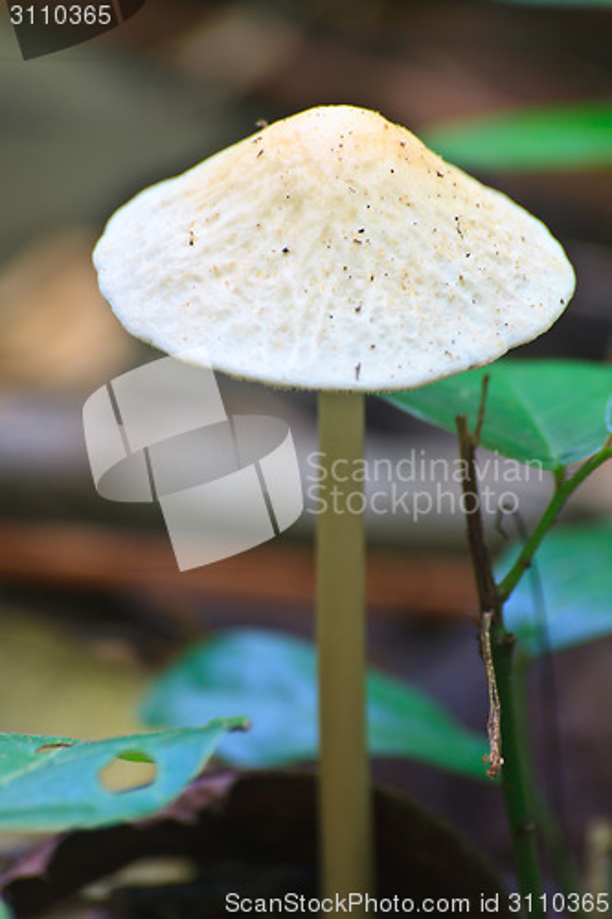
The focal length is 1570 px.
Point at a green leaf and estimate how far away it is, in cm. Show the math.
Pixel: (293, 706)
Opposite edges: (160, 677), (484, 743)
Size in the image = √((484 − 160)² + (743 − 677)²) = 331 px
True size ≈ 4.2 cm
Depth = focal length × true size / size in the image = 1570 × 4.2 / 331 = 19.9 cm
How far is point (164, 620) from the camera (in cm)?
26.5
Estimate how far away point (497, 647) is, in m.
0.15
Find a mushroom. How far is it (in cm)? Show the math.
Pixel: (337, 326)
Opposite edges: (320, 111), (359, 888)
Size in the image = √((359 − 320)² + (888 − 111)²) = 778 px
True size ≈ 7.6 cm
Depth = focal length × true size / size in the image = 1570 × 7.6 / 778 = 15.3 cm
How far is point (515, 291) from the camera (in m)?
0.15
